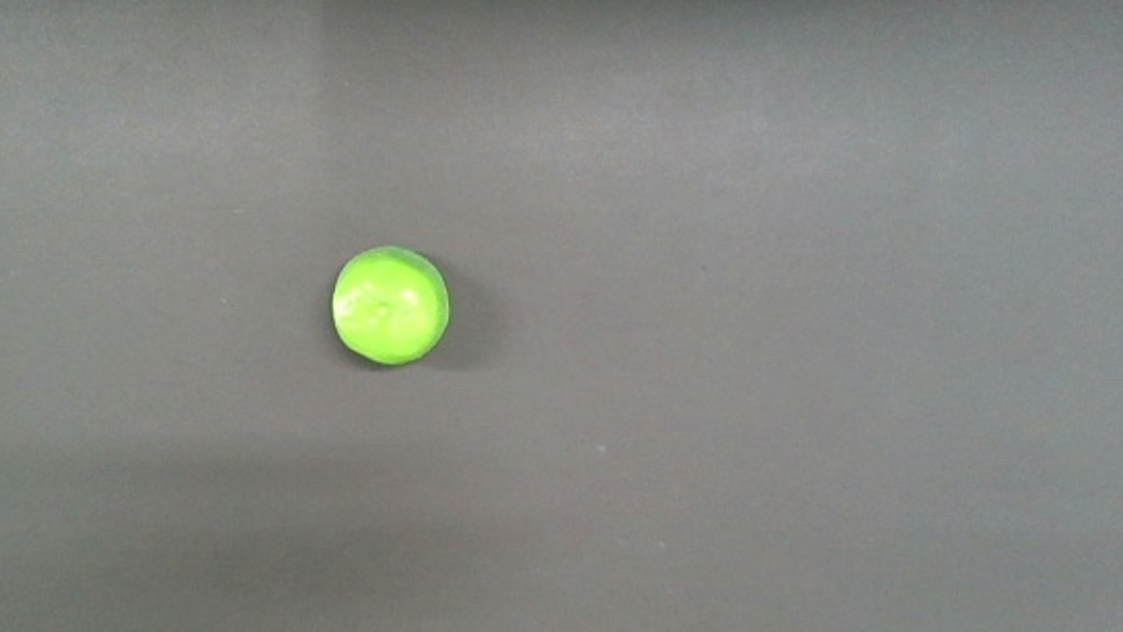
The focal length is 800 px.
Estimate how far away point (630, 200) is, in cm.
54.5
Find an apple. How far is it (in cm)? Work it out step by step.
Pixel: (393, 307)
Edge pixels: (390, 246), (390, 365)
Apparent size = 365 − 246 = 119 px
True size ≈ 7.8 cm
Depth = focal length × true size / apparent size = 800 × 7.8 / 119 = 52.4 cm
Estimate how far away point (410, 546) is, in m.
0.60
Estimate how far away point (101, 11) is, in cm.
53.3
